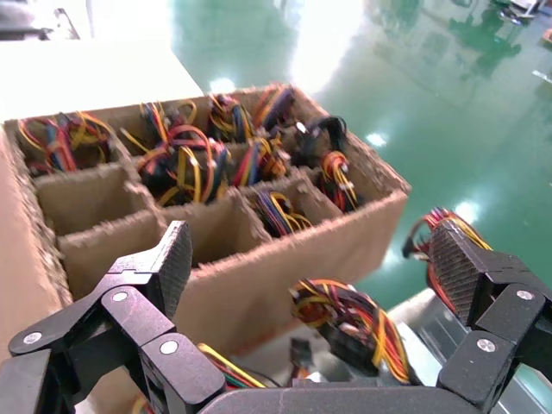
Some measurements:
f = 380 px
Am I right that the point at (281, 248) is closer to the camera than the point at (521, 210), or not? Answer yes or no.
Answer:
yes
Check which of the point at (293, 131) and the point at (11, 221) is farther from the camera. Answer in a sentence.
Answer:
That would be the point at (293, 131).
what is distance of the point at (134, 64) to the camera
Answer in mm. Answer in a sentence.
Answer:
I'd estimate 1029 mm.
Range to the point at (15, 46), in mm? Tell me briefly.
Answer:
Roughly 960 mm.
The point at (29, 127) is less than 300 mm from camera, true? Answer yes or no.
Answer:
no
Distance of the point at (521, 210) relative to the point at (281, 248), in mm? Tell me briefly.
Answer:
Looks like 2229 mm.
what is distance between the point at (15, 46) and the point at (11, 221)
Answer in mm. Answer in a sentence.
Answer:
My estimate is 870 mm.
